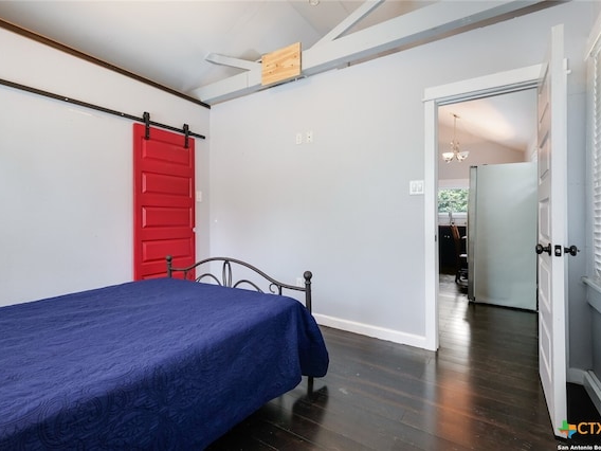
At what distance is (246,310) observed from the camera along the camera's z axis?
1527mm

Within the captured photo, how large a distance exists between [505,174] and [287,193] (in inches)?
105

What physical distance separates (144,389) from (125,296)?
1.02 metres

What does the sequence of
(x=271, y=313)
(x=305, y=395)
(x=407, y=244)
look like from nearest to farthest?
1. (x=271, y=313)
2. (x=305, y=395)
3. (x=407, y=244)

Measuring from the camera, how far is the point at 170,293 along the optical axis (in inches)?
73.1

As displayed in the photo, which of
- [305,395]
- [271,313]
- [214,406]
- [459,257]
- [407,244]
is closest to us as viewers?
[214,406]

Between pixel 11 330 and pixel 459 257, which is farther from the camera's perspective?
pixel 459 257

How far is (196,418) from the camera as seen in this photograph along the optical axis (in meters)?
1.11

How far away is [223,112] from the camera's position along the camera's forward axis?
369 cm

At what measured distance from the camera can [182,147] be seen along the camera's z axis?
3.47 m

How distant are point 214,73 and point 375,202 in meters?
2.41

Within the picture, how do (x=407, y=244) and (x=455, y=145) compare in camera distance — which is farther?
(x=455, y=145)

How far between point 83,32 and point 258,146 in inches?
69.0

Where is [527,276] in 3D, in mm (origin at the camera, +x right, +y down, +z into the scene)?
(2652, 599, 3388)

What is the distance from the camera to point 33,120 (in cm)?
242

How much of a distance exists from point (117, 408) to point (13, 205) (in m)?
2.26

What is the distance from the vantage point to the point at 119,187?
2953 mm

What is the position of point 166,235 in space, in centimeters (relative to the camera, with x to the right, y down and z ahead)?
(-146, 11, 331)

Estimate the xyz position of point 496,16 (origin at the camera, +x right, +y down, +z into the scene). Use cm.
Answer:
(141, -149, 208)

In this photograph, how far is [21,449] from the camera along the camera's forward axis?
711mm

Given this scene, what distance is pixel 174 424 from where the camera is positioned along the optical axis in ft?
3.41

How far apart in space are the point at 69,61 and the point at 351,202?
2.73 m

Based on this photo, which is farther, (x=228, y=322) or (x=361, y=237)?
(x=361, y=237)
